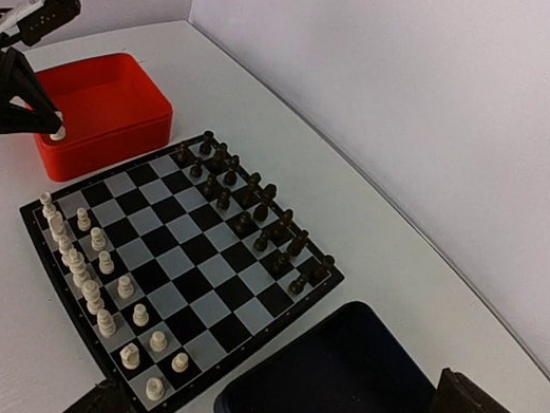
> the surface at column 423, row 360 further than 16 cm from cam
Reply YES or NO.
YES.
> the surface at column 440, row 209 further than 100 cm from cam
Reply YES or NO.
NO.
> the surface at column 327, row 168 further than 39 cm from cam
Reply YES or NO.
YES.
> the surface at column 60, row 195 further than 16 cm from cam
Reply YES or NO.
YES.
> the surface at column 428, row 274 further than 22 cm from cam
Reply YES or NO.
YES.
